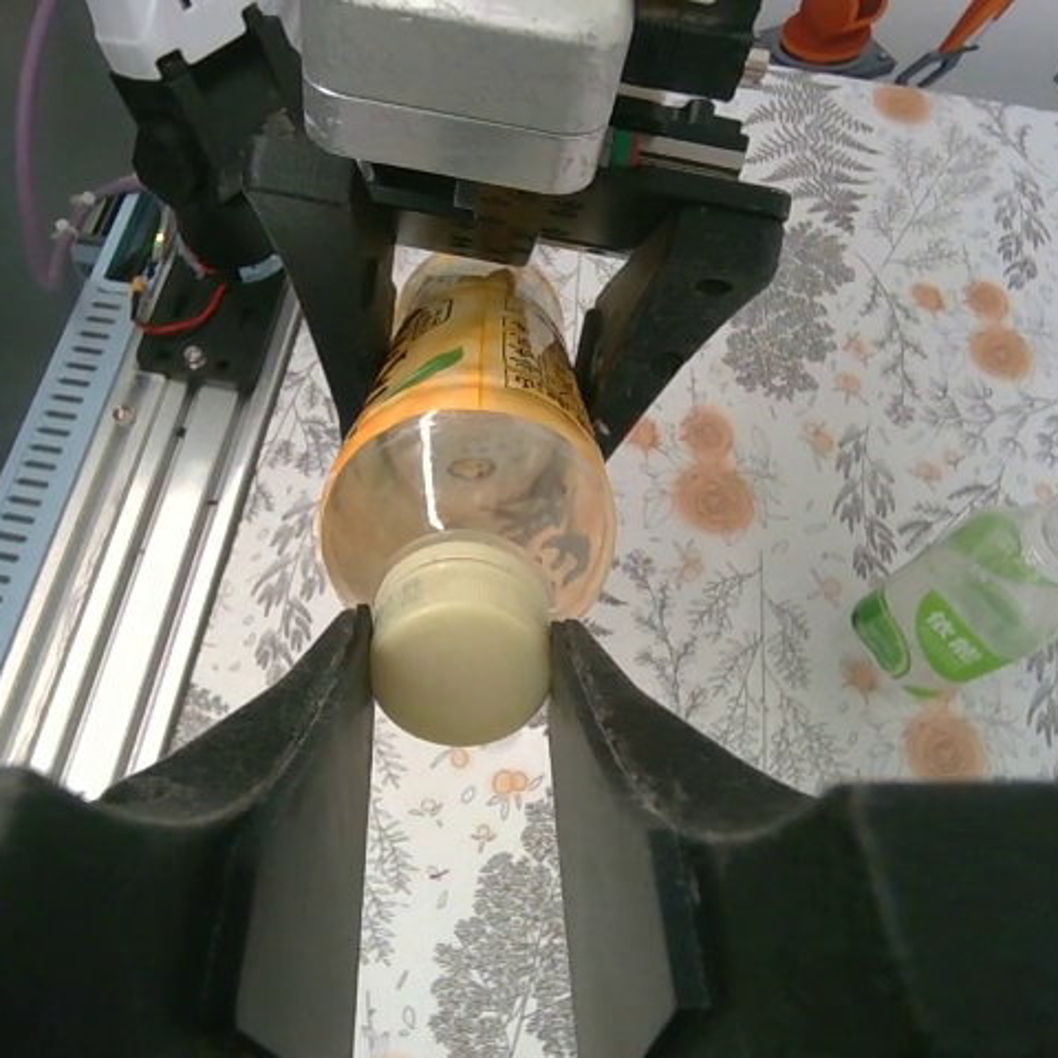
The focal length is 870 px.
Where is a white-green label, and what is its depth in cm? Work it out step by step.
Pixel: (979, 600)
Opposite edges: (925, 554), (1006, 664)
Size in pixels = sqrt((1006 - 925)^2 + (664 - 554)^2) = 137 px
Real size: about 5.5 cm
Depth = focal length * real size / size in pixels = 870 * 5.5 / 137 = 34.9 cm
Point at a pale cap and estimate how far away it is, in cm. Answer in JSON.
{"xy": [457, 640], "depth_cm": 13.3}
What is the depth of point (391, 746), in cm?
42.2
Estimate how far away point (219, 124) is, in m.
0.417
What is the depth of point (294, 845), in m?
0.079
